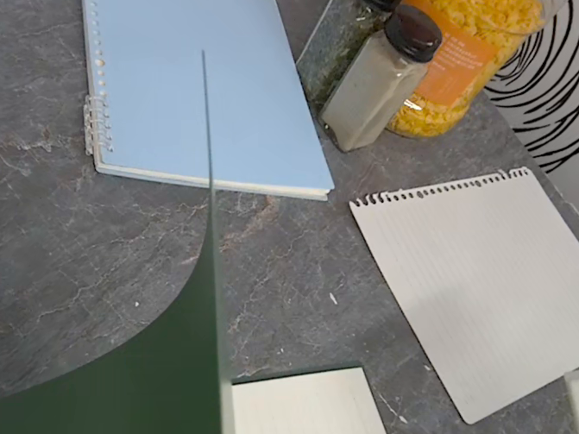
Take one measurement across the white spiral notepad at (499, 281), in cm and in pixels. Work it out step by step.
True size ≈ 18.1 cm
Endpoints: (445, 183), (553, 380)
Size in pixels = √((553 − 445)² + (380 − 183)²) = 225 px
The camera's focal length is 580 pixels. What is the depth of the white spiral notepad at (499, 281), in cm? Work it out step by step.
Depth = focal length × true size / size in pixels = 580 × 18.1 / 225 = 46.7 cm
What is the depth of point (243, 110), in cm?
46.5
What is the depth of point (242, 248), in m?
0.406
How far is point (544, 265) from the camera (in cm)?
52.9
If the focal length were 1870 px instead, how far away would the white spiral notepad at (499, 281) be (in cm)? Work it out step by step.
Depth = focal length × true size / size in pixels = 1870 × 18.1 / 225 = 150.4 cm
